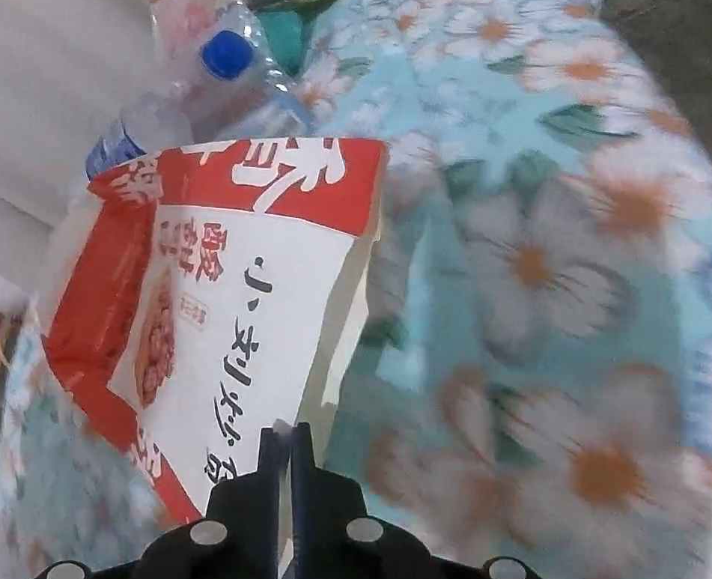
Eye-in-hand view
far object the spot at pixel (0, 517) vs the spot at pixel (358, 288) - the spot at pixel (0, 517)
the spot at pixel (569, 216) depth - 16.0 cm
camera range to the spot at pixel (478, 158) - 19.6 cm
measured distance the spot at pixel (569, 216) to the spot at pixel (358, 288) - 8.9 cm
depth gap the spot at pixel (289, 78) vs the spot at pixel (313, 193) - 16.8 cm
